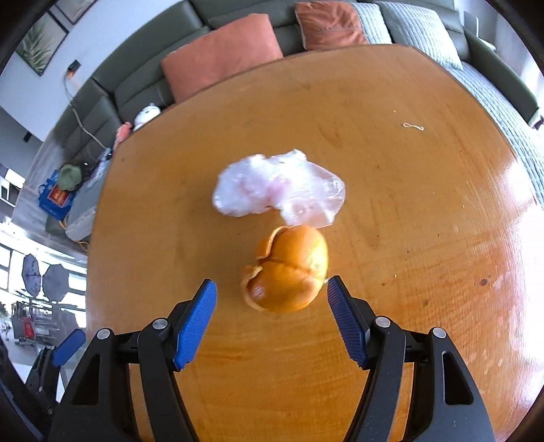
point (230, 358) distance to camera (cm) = 15.9
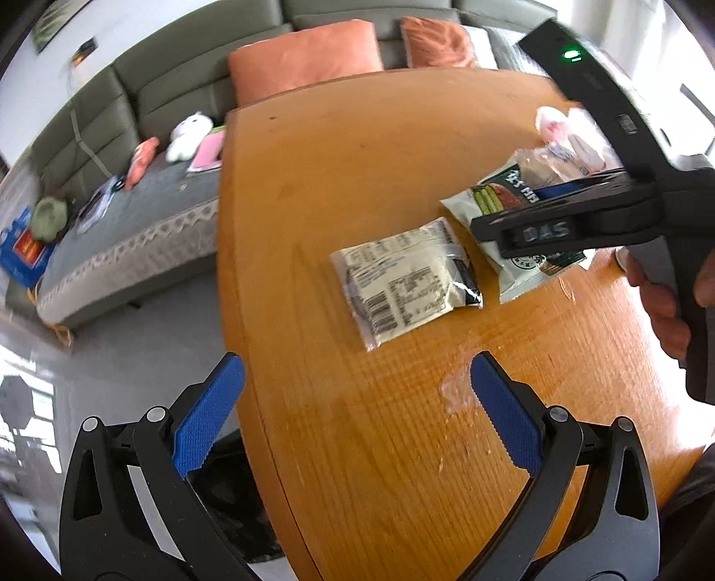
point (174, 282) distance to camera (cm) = 85.7
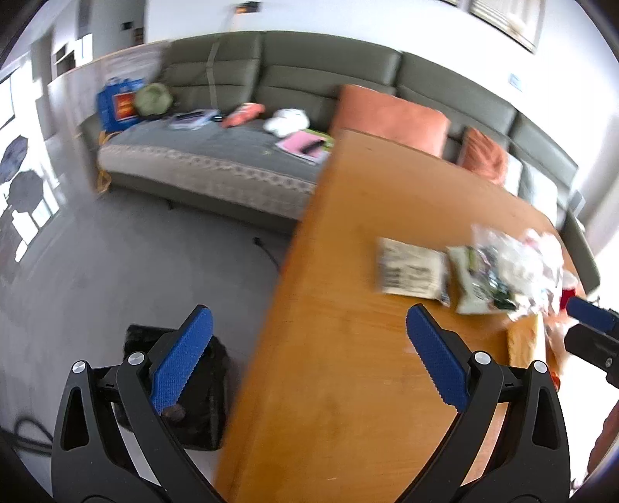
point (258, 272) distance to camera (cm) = 103.6
